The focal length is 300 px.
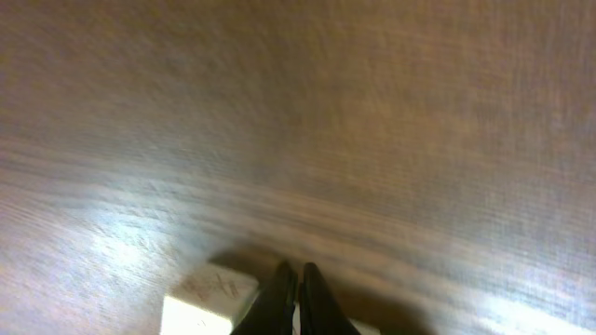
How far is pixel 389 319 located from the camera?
13.4 cm

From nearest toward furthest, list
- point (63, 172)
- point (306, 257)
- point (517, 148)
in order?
point (517, 148) < point (306, 257) < point (63, 172)

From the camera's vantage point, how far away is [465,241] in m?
0.120

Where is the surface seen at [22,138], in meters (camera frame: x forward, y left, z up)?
(0.167, 0.152, 0.016)

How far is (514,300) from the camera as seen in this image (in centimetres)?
12.0

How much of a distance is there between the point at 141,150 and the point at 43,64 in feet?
0.230

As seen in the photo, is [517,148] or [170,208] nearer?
[517,148]

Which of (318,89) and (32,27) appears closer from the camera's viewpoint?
(318,89)

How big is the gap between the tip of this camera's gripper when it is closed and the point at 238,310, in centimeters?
4.7

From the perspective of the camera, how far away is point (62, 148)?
16.2cm

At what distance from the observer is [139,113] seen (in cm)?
14.6

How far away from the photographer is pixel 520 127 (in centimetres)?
10.9

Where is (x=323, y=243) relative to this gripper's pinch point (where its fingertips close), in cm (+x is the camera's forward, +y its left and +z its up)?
(4.0, -1.3, 0.0)

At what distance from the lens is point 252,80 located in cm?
13.0

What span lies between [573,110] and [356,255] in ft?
0.313

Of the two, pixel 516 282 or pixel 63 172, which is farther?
pixel 63 172

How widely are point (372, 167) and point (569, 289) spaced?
0.087 metres

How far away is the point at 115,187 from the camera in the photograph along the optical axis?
15.8cm

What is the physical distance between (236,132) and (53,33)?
0.109 metres

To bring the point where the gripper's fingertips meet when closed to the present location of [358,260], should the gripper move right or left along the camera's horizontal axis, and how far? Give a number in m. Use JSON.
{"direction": "right", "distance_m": 0.028}

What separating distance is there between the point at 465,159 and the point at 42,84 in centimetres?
20.7

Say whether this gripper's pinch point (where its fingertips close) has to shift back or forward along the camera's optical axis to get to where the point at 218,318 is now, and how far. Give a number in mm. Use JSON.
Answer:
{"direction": "forward", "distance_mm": 25}

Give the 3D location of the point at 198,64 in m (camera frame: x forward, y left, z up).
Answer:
(0.134, 0.043, 0.045)

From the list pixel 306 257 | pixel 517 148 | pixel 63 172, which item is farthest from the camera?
pixel 63 172

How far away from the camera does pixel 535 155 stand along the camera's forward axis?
0.358 ft

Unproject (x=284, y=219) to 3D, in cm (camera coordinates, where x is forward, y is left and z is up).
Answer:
(13.7, 0.5, -2.4)

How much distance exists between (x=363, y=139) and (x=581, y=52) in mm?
77
